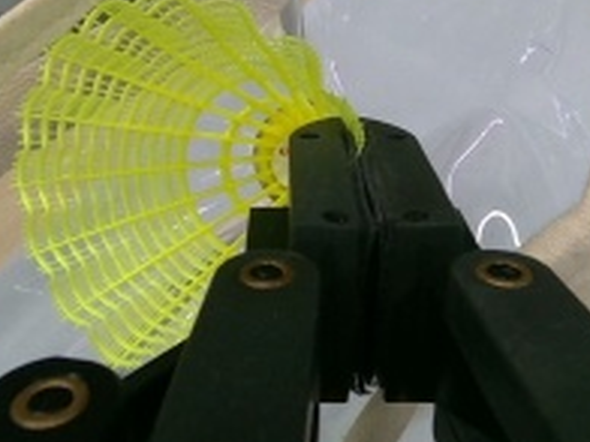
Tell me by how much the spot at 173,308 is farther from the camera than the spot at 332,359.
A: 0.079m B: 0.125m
A
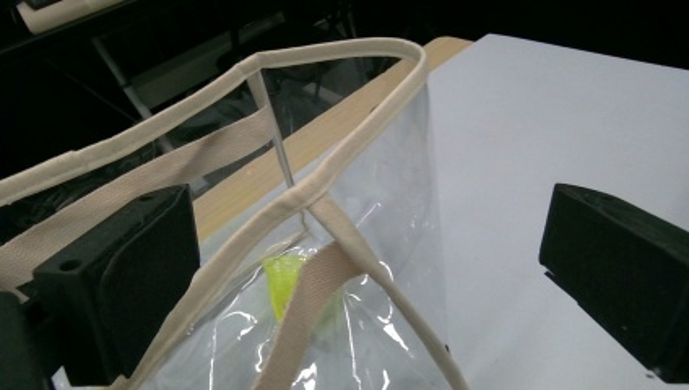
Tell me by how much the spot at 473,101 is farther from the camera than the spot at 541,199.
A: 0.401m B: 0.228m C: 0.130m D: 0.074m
C
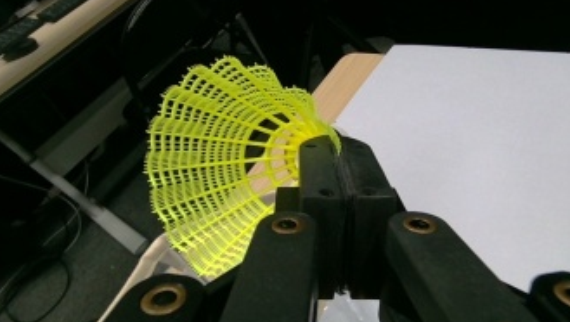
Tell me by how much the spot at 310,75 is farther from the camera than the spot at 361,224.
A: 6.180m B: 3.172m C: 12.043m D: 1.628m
D
